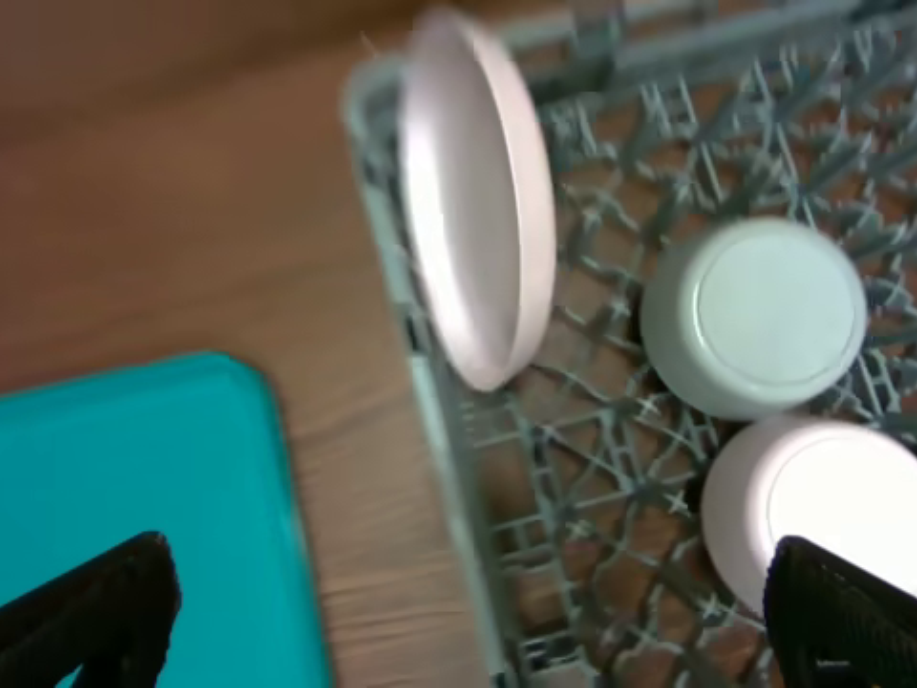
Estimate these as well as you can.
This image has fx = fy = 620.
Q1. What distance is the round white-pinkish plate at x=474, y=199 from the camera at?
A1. about 32.6 cm

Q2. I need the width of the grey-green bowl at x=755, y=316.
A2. about 11.1 cm

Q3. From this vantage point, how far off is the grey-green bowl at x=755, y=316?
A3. about 31.3 cm

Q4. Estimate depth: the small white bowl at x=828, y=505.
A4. about 30.0 cm

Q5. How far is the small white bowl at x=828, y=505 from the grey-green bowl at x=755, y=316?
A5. about 9.8 cm

